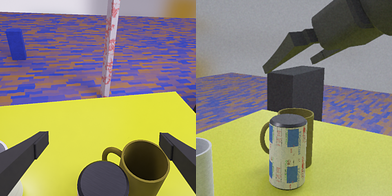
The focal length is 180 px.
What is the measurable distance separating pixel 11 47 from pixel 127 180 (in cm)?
234.0

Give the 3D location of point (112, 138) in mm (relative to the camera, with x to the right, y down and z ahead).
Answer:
(36, 99, 437)

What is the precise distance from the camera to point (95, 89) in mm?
1898

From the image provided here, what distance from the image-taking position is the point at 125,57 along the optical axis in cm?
258.0

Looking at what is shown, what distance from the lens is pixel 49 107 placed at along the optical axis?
0.515 metres

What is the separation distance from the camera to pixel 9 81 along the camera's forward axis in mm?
1929

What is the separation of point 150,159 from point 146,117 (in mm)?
199

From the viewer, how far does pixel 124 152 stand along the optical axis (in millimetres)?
293

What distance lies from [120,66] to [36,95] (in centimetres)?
112.2

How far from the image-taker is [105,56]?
1542 millimetres

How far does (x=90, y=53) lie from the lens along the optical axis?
260.7 centimetres

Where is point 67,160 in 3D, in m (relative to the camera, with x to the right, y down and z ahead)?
(-0.064, 0.132, 0.385)

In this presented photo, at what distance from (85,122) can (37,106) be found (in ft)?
0.492

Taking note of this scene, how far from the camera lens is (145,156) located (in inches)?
12.56

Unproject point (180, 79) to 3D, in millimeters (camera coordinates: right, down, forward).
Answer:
(1020, -226, 2180)

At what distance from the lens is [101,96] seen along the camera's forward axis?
182.0 centimetres
